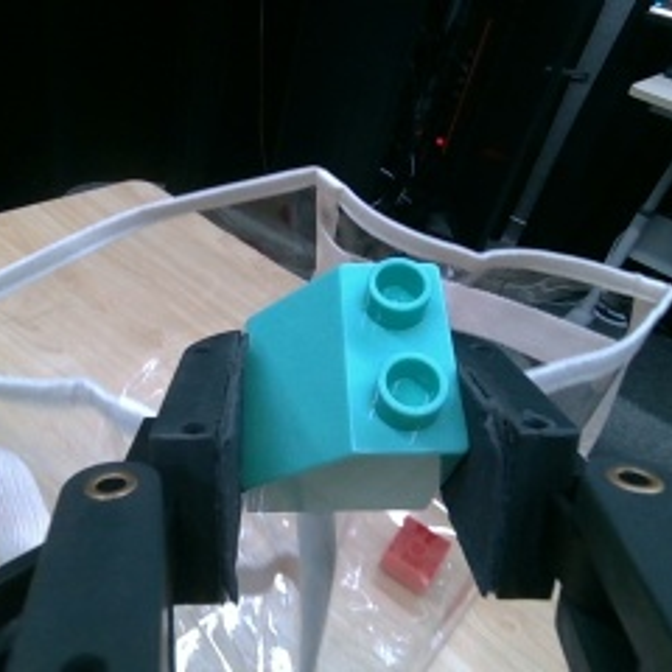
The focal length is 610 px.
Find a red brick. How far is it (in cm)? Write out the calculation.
Pixel: (418, 553)
Opposite edges: (399, 582), (430, 532)
Apparent span = sqrt((430 - 399)^2 + (582 - 532)^2) = 59 px
Physical span: about 3.5 cm
Depth = focal length * physical span / apparent span = 610 * 3.5 / 59 = 36.2 cm
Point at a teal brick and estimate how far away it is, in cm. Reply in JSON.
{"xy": [351, 387], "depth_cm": 7.8}
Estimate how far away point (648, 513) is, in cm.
5.9
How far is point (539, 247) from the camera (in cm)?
206.4
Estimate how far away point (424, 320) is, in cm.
8.4
